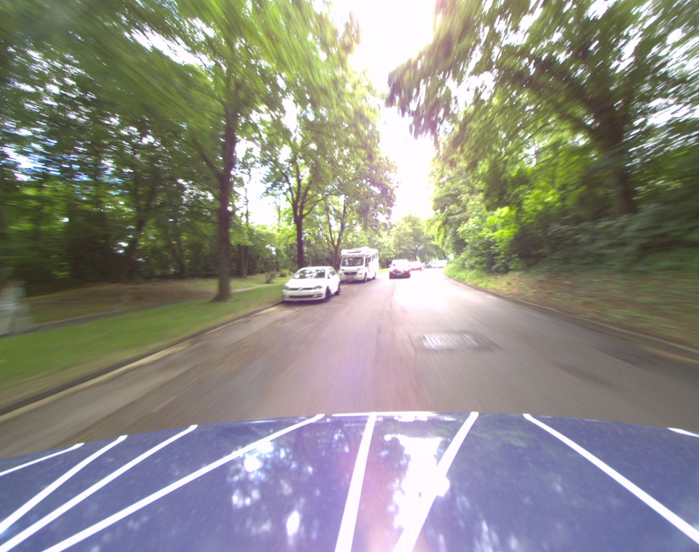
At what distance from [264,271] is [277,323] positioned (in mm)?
27420

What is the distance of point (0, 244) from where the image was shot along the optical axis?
12987 millimetres

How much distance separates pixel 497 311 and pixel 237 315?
328 inches

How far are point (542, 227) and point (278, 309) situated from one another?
1084 cm

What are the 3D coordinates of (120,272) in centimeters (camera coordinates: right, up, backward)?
(-1424, 26, -2016)

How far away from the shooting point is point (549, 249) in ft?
39.2

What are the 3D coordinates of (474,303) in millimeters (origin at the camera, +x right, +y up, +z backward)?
(4734, -1022, -10954)

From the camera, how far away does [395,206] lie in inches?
805

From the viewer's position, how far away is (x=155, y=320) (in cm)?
999

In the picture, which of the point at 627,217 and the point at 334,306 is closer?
the point at 627,217

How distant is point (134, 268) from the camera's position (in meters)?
22.7

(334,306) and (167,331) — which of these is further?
(334,306)

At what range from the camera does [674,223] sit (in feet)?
20.8

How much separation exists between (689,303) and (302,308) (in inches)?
419

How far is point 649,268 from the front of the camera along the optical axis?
22.3ft

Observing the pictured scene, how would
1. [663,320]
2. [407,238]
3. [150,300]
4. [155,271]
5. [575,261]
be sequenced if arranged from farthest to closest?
[407,238]
[155,271]
[150,300]
[575,261]
[663,320]

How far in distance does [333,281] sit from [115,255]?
18.4 meters

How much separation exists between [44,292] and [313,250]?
2745 centimetres

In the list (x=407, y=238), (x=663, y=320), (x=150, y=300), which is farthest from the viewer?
(x=407, y=238)

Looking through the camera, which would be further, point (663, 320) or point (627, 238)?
point (627, 238)

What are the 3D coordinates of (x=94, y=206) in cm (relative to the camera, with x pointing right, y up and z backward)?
(-1484, 413, -1881)

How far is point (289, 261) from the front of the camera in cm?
3930

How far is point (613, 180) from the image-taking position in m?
8.62
